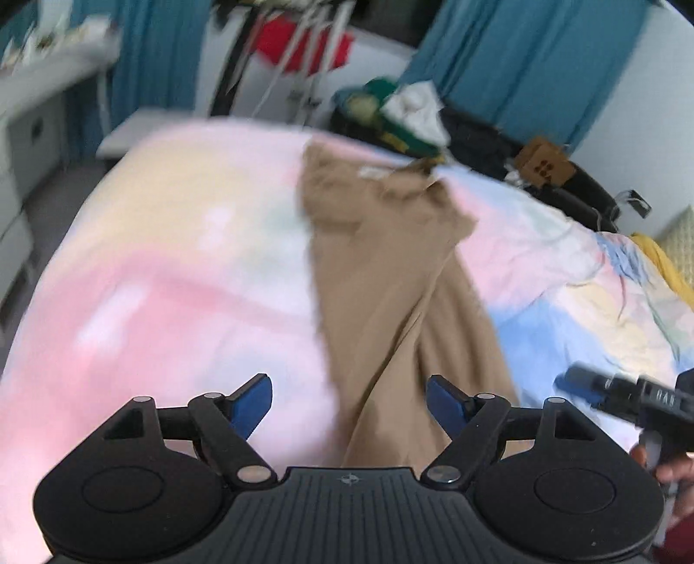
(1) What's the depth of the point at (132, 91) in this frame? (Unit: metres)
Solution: The depth of the point at (132, 91) is 1.119 m.
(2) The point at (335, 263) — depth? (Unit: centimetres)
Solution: The point at (335, 263) lies at roughly 30.7 cm from the camera.
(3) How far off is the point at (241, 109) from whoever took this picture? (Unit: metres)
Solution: The depth of the point at (241, 109) is 1.350 m.
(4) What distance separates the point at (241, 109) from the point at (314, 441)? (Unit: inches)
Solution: From the point at (241, 109) to the point at (314, 441) it is 64.5 in.
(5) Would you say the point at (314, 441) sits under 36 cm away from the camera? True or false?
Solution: true
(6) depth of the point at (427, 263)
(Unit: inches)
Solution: From where the picture was taken, the point at (427, 263) is about 12.7 in away.
